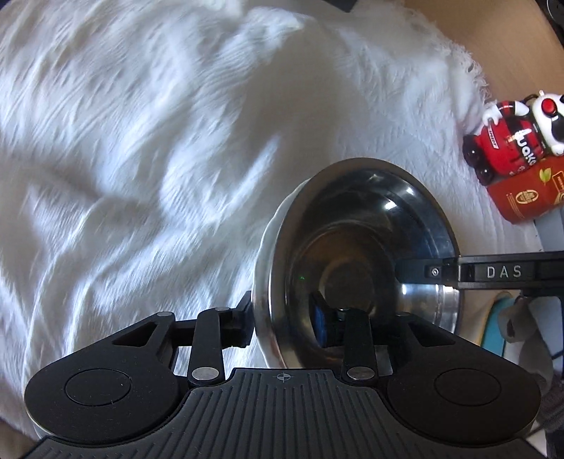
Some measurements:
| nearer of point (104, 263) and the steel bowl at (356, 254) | point (104, 263) |
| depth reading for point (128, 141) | 14.4 centimetres |
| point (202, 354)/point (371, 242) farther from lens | point (371, 242) |
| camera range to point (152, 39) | 14.4 centimetres |
